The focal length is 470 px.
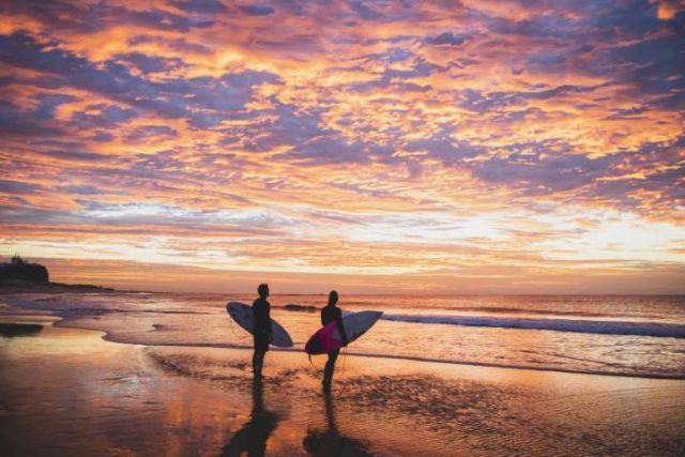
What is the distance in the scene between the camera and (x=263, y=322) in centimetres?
1064

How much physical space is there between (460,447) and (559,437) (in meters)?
1.71

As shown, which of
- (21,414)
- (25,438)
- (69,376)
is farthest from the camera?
(69,376)

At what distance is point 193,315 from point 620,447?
32.7m

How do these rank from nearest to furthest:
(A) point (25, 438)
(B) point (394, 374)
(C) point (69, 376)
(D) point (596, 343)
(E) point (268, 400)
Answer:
(A) point (25, 438), (E) point (268, 400), (C) point (69, 376), (B) point (394, 374), (D) point (596, 343)

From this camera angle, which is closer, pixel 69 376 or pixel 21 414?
pixel 21 414

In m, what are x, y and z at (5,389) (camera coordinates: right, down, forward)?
(-6.31, 3.01, 8.84)

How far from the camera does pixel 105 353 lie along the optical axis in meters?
13.8

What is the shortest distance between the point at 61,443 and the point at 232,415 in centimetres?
242

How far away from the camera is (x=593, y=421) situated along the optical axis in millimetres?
7910

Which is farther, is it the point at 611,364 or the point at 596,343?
the point at 596,343

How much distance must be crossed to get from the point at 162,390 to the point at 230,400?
165cm

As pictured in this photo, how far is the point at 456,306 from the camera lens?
2795 inches

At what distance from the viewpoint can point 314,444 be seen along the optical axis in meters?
6.26

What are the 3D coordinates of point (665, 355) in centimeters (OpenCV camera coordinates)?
(1106, 437, 1616)

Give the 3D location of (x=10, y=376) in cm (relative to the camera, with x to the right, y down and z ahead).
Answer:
(-709, 315, 1005)

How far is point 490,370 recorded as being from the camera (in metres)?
12.8

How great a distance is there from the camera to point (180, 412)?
757 cm

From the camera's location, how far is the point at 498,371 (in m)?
12.7

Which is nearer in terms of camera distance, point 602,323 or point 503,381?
point 503,381

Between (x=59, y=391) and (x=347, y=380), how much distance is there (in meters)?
5.88

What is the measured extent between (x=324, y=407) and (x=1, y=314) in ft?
98.5

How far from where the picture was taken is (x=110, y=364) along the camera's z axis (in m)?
12.0
